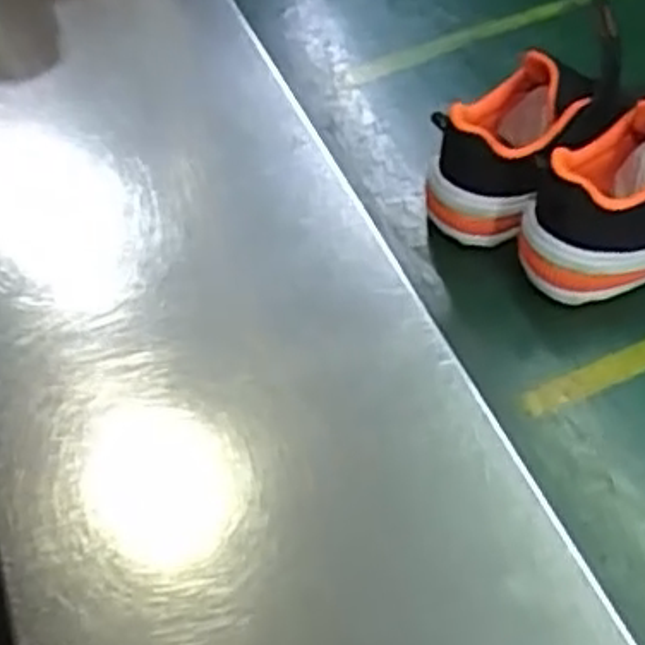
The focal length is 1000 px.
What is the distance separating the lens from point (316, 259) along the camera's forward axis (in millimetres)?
658

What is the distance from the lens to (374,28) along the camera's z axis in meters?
0.88

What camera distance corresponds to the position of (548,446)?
568 millimetres

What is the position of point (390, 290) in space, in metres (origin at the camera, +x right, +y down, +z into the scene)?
(0.042, -0.020, 0.628)

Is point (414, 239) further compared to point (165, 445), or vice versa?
point (414, 239)

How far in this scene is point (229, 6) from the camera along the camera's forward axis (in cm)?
81.2

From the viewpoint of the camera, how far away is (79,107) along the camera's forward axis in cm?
79.4

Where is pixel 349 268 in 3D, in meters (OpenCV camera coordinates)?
(0.017, -0.035, 0.648)

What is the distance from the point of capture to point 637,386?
598 mm

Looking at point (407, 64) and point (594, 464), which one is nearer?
point (594, 464)

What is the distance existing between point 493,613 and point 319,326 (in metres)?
0.21

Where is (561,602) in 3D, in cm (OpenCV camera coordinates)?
(11.8, 13.8, 49.6)

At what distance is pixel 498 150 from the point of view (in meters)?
0.64

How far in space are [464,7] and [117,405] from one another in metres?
0.50

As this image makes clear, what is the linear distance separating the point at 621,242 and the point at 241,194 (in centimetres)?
27.2

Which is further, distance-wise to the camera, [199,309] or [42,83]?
[42,83]

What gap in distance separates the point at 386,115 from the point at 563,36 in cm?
19.7

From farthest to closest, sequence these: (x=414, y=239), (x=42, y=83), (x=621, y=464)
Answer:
(x=42, y=83), (x=414, y=239), (x=621, y=464)

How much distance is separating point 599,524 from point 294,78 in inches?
17.12

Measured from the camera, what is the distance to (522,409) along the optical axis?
592 millimetres

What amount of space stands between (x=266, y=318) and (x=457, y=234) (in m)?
0.14

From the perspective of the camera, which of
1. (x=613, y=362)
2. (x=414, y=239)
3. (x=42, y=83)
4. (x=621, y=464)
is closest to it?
(x=621, y=464)

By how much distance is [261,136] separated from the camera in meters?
0.74
